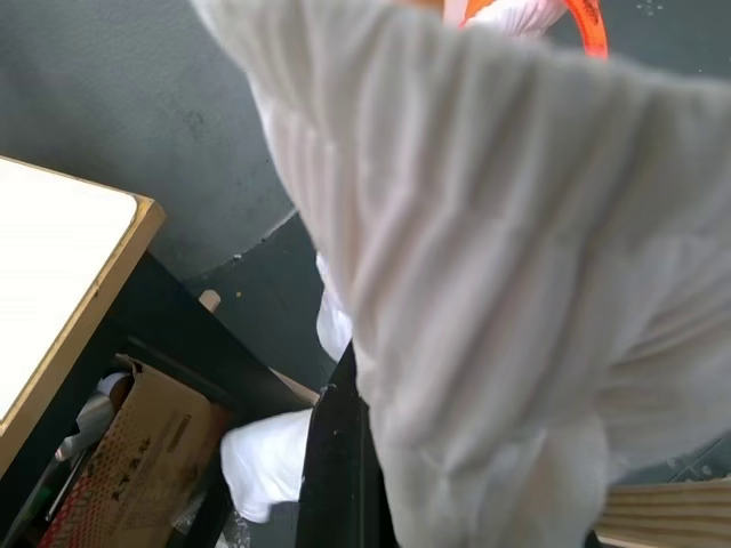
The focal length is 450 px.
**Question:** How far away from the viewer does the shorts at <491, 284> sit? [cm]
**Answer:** 6.5 cm

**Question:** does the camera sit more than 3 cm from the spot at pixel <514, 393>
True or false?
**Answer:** true

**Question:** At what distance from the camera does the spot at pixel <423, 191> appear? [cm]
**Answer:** 6.6 cm

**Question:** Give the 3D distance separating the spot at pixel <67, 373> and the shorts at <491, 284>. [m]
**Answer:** 0.302 m

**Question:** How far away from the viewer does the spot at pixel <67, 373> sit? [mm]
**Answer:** 280 mm

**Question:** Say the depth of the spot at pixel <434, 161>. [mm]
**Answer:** 64 mm

